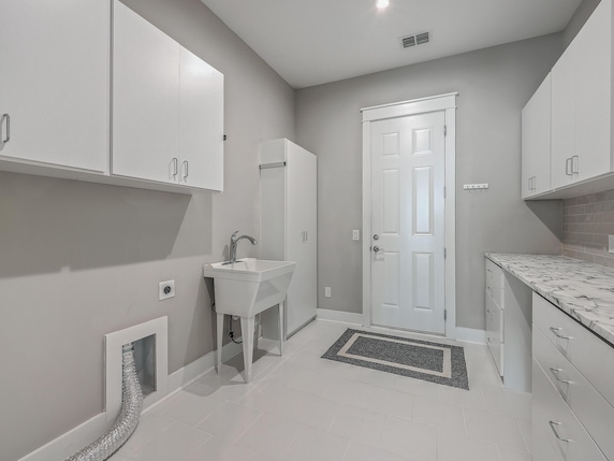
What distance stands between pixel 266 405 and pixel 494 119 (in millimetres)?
3238

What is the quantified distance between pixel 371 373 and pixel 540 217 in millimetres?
2131

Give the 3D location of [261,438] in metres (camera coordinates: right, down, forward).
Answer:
(-0.25, 1.16, 1.61)

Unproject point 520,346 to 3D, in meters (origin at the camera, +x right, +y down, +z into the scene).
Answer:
(1.51, 0.82, 2.04)

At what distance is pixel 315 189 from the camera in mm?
3590

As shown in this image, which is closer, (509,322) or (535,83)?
(509,322)

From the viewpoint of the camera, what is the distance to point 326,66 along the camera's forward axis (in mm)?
3225

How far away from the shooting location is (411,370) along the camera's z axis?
2.36 meters

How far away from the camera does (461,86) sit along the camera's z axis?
2.99 metres

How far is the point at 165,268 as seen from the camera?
79.7 inches

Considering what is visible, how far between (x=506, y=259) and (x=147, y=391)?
112 inches

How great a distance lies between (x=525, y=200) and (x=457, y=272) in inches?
36.1

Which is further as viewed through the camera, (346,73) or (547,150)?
(346,73)

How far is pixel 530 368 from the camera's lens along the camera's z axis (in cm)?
204

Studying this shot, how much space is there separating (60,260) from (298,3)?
7.98 ft

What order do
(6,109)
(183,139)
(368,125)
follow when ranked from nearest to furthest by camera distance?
(6,109) → (183,139) → (368,125)

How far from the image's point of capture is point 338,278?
356 cm

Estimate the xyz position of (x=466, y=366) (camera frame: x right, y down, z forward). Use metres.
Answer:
(1.33, 1.14, 2.42)

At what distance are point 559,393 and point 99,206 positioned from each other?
92.7 inches

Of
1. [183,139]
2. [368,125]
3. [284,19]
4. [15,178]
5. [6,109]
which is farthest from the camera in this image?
[368,125]

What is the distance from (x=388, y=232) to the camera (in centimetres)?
329

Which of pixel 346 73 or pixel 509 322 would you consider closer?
pixel 509 322

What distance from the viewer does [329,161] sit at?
3.62m
